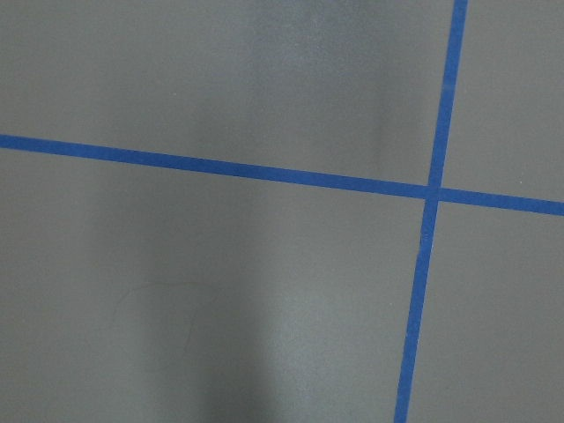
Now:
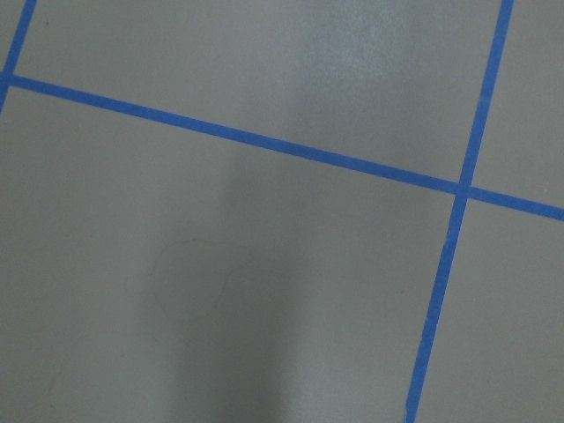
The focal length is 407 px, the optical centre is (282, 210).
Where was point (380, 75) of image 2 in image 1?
[330, 73]
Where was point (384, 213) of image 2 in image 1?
[351, 229]
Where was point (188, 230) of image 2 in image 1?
[141, 274]
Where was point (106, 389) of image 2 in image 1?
out of view
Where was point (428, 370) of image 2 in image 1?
[412, 383]
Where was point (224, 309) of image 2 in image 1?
[194, 351]
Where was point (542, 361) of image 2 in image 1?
[526, 359]
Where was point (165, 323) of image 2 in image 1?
[134, 373]
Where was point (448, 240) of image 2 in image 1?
[422, 248]
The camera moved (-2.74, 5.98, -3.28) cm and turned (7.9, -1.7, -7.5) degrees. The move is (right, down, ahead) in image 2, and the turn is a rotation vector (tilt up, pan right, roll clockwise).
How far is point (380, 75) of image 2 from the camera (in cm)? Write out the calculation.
In image 1: (330, 73)
Lens distortion: small
Without the rotation = (330, 73) rotated by (-7.9, 1.7, 7.5) degrees = (354, 140)
Shift in y = 140 - 75 = 65 px
Pixels from centre = 140 - 210 = -70 px
Depth = (focal length · move down - pixels from centre · move ahead) / shift = (407 · 5.98 - (-70) · (-3.28)) / 65 = (2433.86 - 229.6) / 65 = 2204.26 / 65 = 33.9 cm
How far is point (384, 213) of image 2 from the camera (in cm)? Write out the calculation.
In image 1: (351, 229)
Lens distortion: small
Without the rotation = (351, 229) rotated by (-7.9, 1.7, 7.5) degrees = (358, 296)
Shift in y = 296 - 213 = 83 px
Pixels from centre = 296 - 210 = 86 px
Depth = (focal length · move down - pixels from centre · move ahead) / shift = (407 · 5.98 - 86 · (-3.28)) / 83 = (2433.86 - (-282.08)) / 83 = 2715.94 / 83 = 32.7 cm
